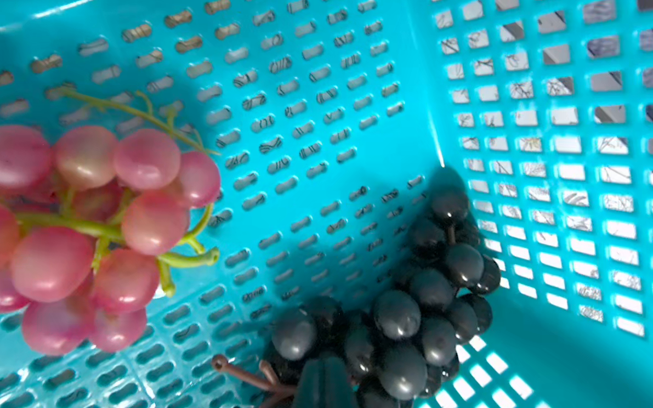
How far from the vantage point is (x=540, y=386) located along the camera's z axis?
0.177m

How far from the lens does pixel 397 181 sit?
0.178m

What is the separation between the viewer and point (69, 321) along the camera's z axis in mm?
113

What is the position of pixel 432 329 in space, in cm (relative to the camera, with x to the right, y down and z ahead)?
(4.3, 4.7, 15.8)

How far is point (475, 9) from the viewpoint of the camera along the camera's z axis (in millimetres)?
139

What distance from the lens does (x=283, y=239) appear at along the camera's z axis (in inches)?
6.44

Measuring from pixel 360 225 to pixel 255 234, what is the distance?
0.162 ft

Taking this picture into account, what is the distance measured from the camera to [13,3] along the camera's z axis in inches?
4.12

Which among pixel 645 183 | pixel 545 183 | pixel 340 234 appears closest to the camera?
pixel 645 183

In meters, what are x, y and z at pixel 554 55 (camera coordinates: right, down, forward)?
(0.076, -0.047, 0.122)

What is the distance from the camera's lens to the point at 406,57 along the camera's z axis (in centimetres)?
16.2

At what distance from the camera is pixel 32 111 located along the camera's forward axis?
0.118 m

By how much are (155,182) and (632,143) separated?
0.147m

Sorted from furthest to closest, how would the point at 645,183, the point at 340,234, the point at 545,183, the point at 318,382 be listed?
the point at 340,234
the point at 545,183
the point at 645,183
the point at 318,382

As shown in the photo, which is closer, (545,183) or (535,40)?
(535,40)

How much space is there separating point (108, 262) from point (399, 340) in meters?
0.109

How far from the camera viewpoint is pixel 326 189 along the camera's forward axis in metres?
0.165

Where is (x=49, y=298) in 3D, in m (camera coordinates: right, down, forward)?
(-0.076, 0.024, 0.103)

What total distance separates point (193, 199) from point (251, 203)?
38mm

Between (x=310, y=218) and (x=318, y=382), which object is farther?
(x=310, y=218)

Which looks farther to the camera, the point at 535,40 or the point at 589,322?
the point at 589,322

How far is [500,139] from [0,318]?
0.655 feet

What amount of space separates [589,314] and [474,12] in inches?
5.11
